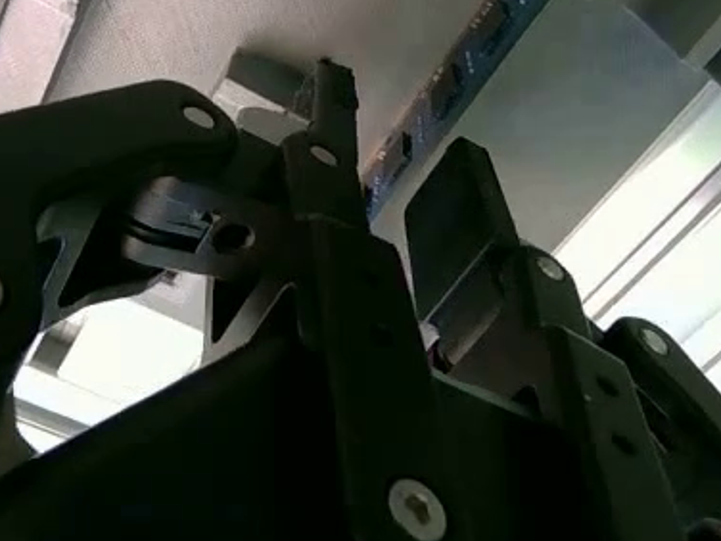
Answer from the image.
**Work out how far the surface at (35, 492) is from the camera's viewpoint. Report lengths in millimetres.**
61 millimetres

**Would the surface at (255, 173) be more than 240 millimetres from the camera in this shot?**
no

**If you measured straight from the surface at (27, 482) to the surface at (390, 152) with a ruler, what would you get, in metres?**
0.112 metres

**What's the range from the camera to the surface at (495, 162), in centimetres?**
17.0 centimetres

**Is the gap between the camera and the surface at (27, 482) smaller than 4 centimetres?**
no

